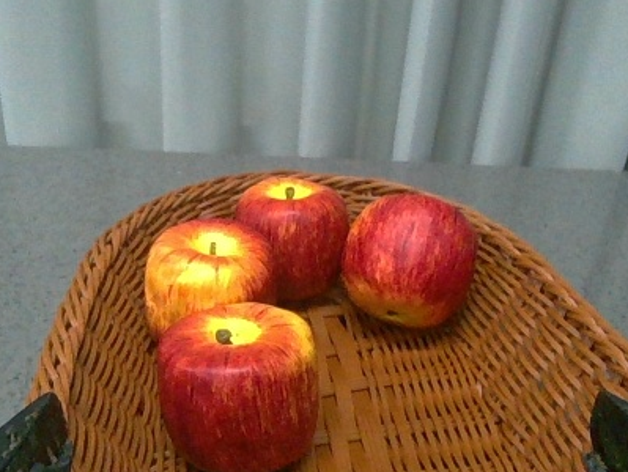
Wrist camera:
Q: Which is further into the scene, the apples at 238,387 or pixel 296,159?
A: pixel 296,159
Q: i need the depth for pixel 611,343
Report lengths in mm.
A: about 274 mm
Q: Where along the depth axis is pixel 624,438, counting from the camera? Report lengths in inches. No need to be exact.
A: about 4 in
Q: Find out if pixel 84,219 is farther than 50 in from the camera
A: nope
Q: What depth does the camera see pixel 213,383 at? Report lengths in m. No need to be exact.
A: about 0.23 m
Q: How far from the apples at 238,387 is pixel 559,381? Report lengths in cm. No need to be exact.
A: about 15 cm
